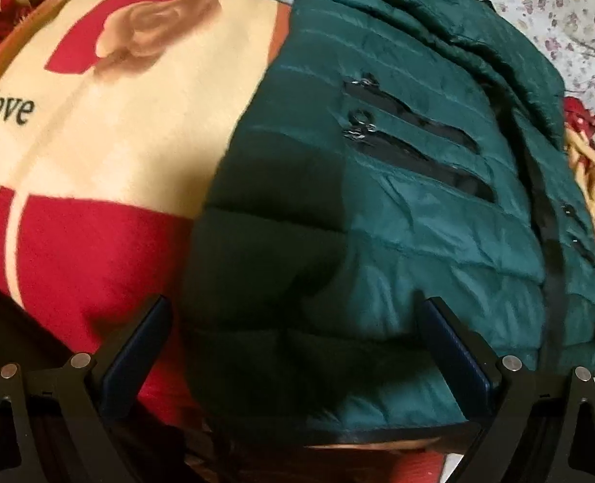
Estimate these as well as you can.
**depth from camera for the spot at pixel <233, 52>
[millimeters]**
161 mm

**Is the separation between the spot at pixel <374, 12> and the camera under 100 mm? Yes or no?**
no

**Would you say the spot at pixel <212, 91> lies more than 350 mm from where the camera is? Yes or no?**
no

